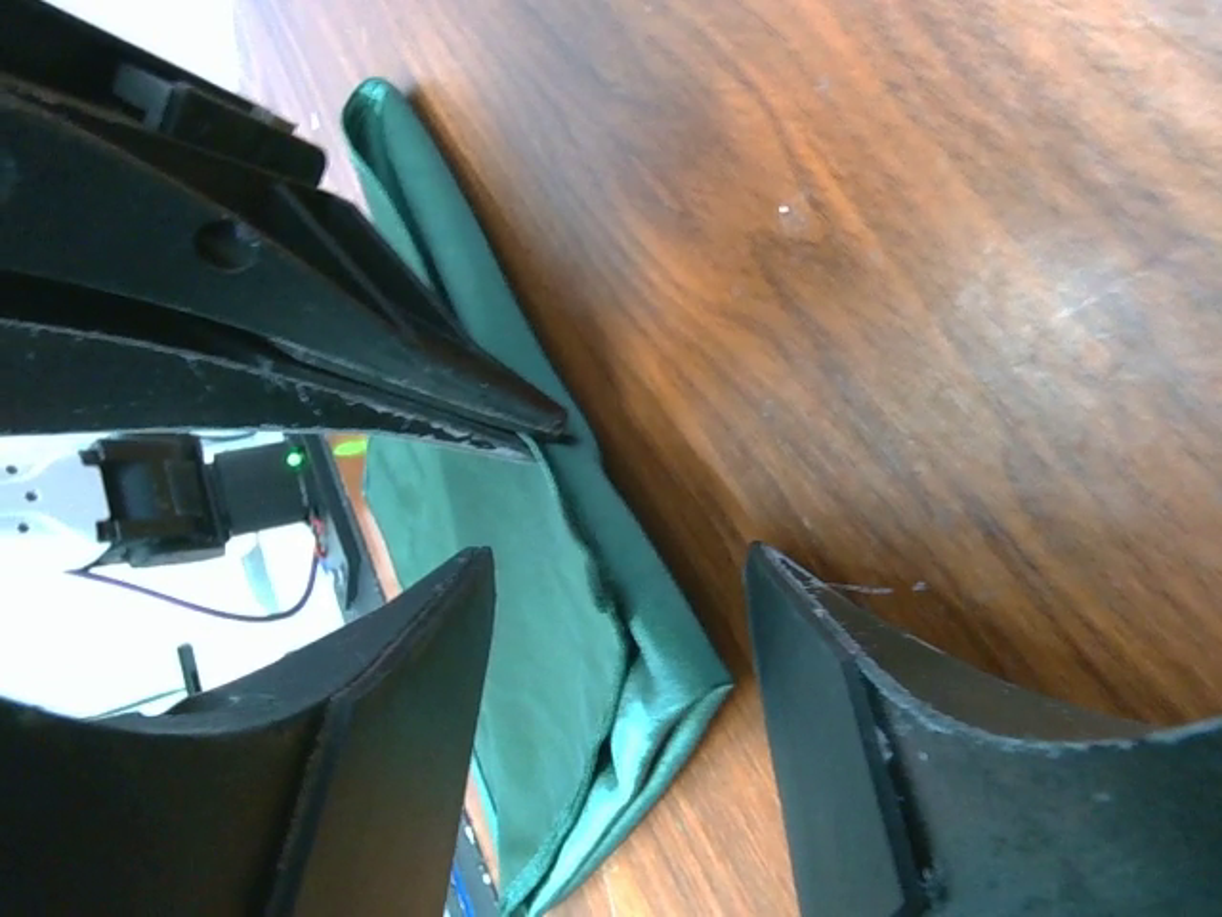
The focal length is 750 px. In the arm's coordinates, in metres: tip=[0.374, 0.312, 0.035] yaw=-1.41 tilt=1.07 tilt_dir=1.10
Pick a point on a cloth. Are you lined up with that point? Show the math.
Cloth: at (592, 688)
Going straight down, the gripper lands at: (716, 532)
Error right in the image ~ -0.044 m
Error up in the image ~ -0.063 m
Image right, in the arm's axes = (cos(yaw), sin(yaw)) = (cos(-1.41), sin(-1.41)) = (0.160, -0.987)
Image up, in the arm's axes = (-sin(yaw), cos(yaw)) = (0.987, 0.160)
Move = error right * image right + error up * image up = -0.044 * (0.160, -0.987) + (-0.063) * (0.987, 0.160) = (-0.069, 0.033) m
Target = tip + move = (0.374, 0.312) + (-0.069, 0.033) = (0.305, 0.345) m
Length of the move = sqrt((-0.069)**2 + 0.033**2) = 0.076 m
Lined up (within 0.02 m)? 0.076 >= 0.02, so no
